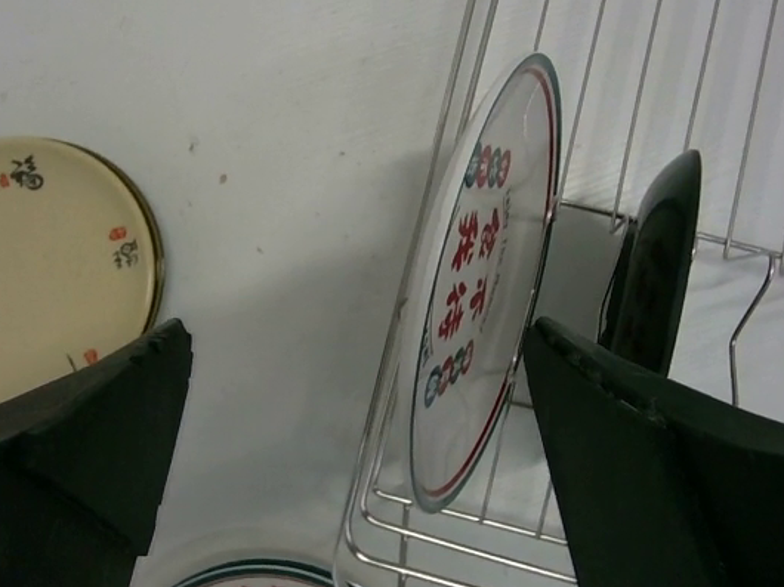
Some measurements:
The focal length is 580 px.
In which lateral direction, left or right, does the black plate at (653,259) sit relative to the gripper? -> Right
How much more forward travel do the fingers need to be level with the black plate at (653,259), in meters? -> 0.042 m
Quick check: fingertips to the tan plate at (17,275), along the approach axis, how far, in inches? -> 4.3 in
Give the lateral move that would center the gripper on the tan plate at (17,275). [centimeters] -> Left: 18.0 cm
